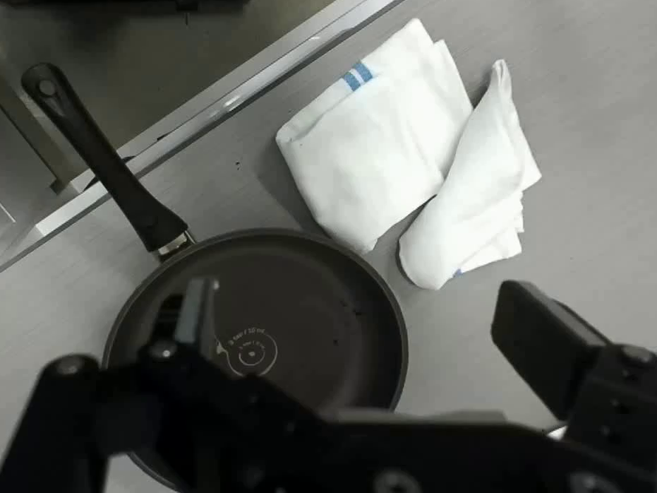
The span of the white cloth at <368, 142> from edge to edge is 19.7 cm.
The white cloth at <368, 142> appears at a camera distance of 52.0 cm.
The dark frying pan has a depth from the camera of 58.7 cm.
